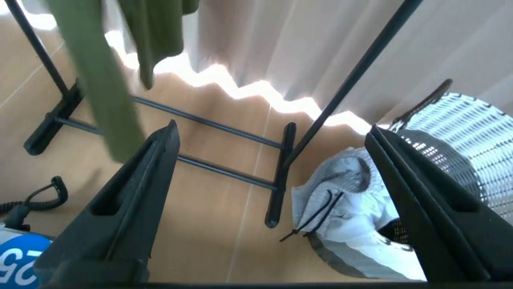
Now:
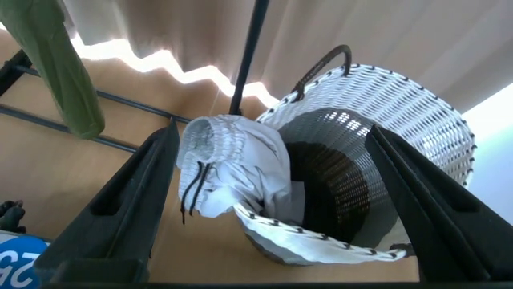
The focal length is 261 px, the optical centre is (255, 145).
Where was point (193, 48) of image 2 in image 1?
[251, 65]
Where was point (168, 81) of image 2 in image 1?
[221, 96]
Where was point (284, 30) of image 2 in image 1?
[345, 52]
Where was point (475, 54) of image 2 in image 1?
out of view
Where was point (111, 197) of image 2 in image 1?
on the gripper
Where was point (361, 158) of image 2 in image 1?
hidden
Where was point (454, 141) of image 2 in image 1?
out of view
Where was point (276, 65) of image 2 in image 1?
[329, 82]
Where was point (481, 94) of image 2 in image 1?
out of view
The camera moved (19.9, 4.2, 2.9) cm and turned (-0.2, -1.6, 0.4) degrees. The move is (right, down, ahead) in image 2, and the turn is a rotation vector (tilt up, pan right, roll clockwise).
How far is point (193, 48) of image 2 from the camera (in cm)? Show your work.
In image 1: (251, 65)
Lens distortion: small
With the camera's turn undone = (251, 65) rotated by (0.2, 1.6, -0.4) degrees = (258, 64)
Parallax in x = 258 - 193 = 65 px
Pixels from centre = 258 - 255 = 3 px
Depth = (focal length · move right - pixels from centre · move ahead) / parallax = (261 · 19.9 - 3 · 2.9) / 65 = (5193.9 - 8.7) / 65 = 5185.2 / 65 = 79.8 cm
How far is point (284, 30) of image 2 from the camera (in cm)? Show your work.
In image 1: (345, 52)
Lens distortion: small
With the camera's turn undone = (345, 52) rotated by (0.2, 1.6, -0.4) degrees = (353, 49)
Parallax in x = 353 - 284 = 69 px
Pixels from centre = 353 - 255 = 98 px
Depth = (focal length · move right - pixels from centre · move ahead) / parallax = (261 · 19.9 - 98 · 2.9) / 69 = (5193.9 - 284.2) / 69 = 4909.7 / 69 = 71.2 cm
